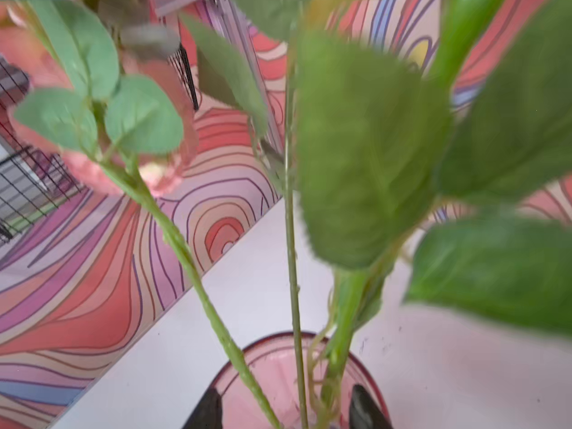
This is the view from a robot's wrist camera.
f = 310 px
**Question:** I'm checking: pixel (172, 186) further than 40 centimetres from the camera? True or false?
**Answer:** false

**Question:** How far off is pixel (127, 428) from whoever took this picture? Measure in cm.
**Answer:** 38.6 centimetres

**Question:** If I'm looking through this camera, how far away is pixel (96, 107)? Measure in cm.
**Answer:** 12.6 centimetres

**Question:** Pixel (168, 293) vs pixel (257, 357): how much deeper into the scene is the first? Measure in cm.
**Answer:** 41.6 centimetres

**Question:** Depth estimate for pixel (84, 311), please. Measure in cm.
**Answer:** 48.5 centimetres

**Question:** From where this photo was taken, how far away is pixel (263, 340)? Measure in cm.
**Answer:** 17.3 centimetres

**Question:** Q: distance between pixel (127, 428) and pixel (263, 340)? Measure in cm.
**Answer:** 35.0 centimetres

